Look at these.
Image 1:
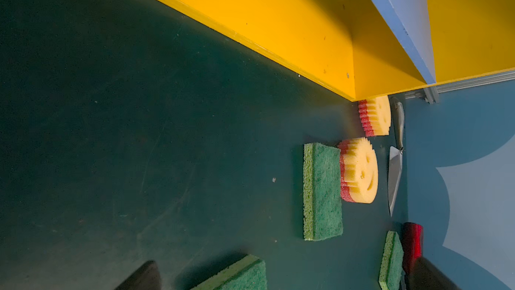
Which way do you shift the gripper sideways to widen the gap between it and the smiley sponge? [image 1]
left
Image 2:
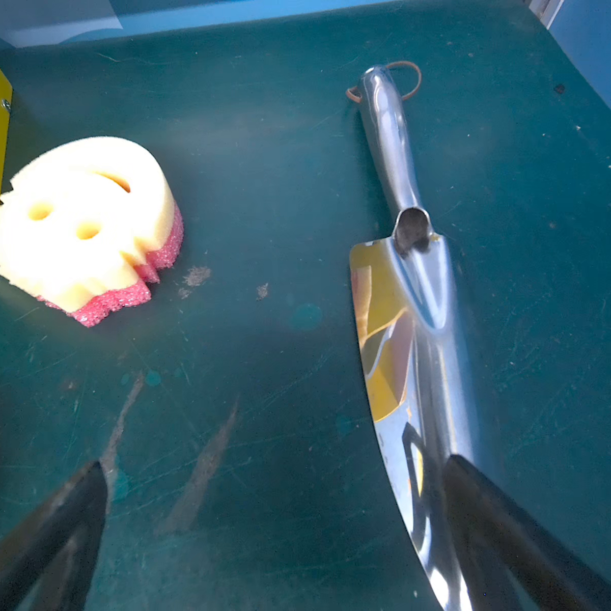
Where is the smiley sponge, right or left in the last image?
left
